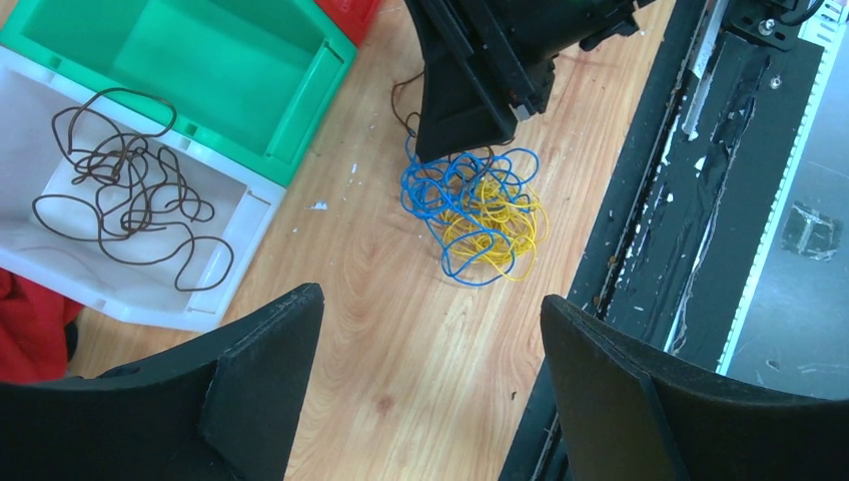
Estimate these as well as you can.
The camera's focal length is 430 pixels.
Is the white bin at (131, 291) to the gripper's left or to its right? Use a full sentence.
The white bin at (131, 291) lies to the gripper's left.
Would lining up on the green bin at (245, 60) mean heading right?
no
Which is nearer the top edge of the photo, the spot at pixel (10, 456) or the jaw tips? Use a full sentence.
The jaw tips are closer to the top edge than the spot at pixel (10, 456).
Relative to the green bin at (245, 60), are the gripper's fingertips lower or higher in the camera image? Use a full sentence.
In the camera image, the gripper's fingertips appear lower than the green bin at (245, 60).
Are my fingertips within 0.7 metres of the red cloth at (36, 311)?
yes
